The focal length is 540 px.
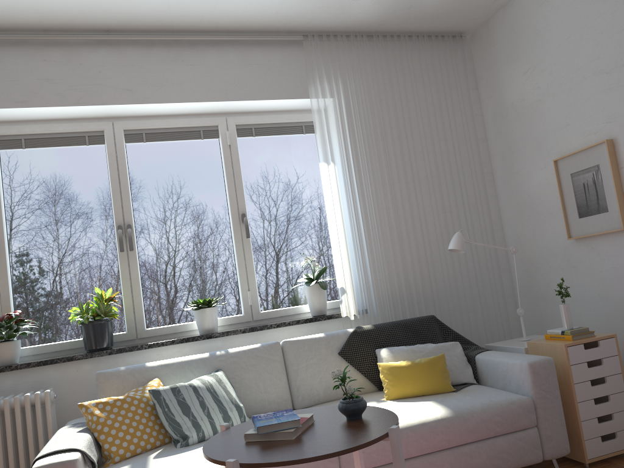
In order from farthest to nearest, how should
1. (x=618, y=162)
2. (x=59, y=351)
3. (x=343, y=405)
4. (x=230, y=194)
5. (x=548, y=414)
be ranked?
(x=230, y=194), (x=59, y=351), (x=618, y=162), (x=548, y=414), (x=343, y=405)

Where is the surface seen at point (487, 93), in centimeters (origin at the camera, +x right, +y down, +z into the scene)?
(134, -114, 411)

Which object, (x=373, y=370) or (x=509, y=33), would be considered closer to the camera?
(x=373, y=370)

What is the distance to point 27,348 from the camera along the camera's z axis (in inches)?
130

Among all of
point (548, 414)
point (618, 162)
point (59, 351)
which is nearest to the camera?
point (548, 414)

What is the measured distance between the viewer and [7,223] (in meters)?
3.39

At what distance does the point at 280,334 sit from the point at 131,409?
114 centimetres

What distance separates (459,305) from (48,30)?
3.22m

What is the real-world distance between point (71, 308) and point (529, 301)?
124 inches

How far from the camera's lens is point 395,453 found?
4.98 ft

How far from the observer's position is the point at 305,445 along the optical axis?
4.99 feet

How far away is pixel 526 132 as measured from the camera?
3754 millimetres

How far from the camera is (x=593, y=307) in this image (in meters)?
3.36

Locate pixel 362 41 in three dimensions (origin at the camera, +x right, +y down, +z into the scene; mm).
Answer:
(367, -1457, 3892)

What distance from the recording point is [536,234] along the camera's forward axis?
12.4ft

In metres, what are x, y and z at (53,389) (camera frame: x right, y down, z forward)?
(-1.49, 0.84, 3.11)

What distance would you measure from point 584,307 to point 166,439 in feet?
8.61

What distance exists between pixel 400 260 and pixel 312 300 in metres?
0.67

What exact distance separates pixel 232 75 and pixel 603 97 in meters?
2.31

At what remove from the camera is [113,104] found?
3.41m

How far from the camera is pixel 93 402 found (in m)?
2.60

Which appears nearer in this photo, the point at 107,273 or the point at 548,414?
the point at 548,414
